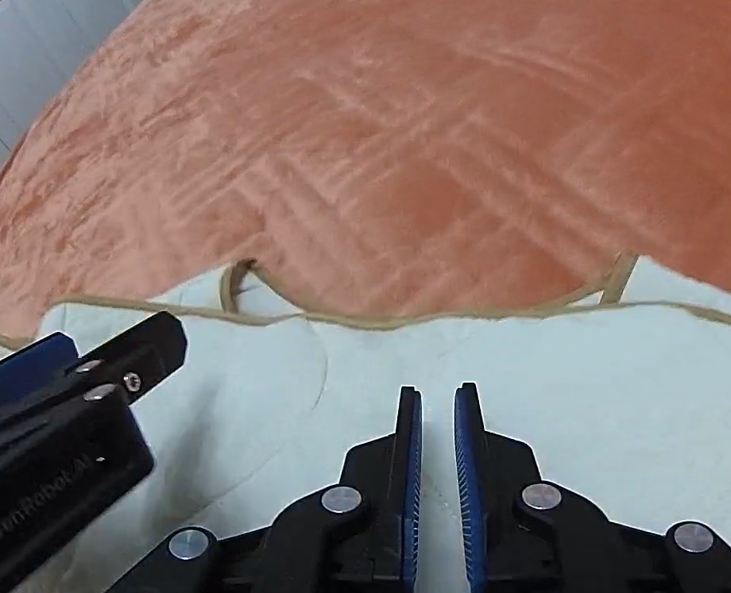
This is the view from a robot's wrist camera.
the spot at pixel (427, 294) camera distance ... 0.222 metres
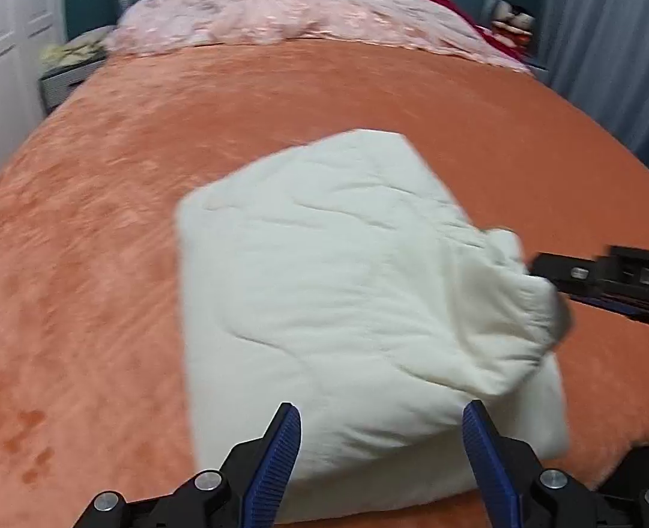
the spot at pixel (169, 173) camera distance ... 0.528 metres
